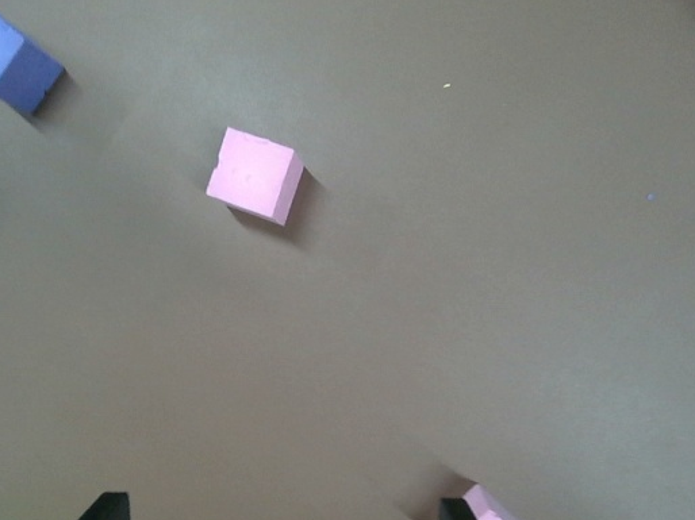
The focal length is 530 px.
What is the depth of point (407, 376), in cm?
49.4
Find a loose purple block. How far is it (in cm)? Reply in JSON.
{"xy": [2, 58], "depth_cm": 46.9}
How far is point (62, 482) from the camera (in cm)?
55.1
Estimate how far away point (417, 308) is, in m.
0.49
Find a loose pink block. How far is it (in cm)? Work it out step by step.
Location: (256, 176)
Edge pixels: (244, 211), (268, 140)
Span in the image = sqrt((268 - 244)^2 + (211 - 140)^2) = 75 px
Physical span ≈ 6.2 cm
Depth = focal length * physical span / span in the image = 530 * 6.2 / 75 = 43.8 cm
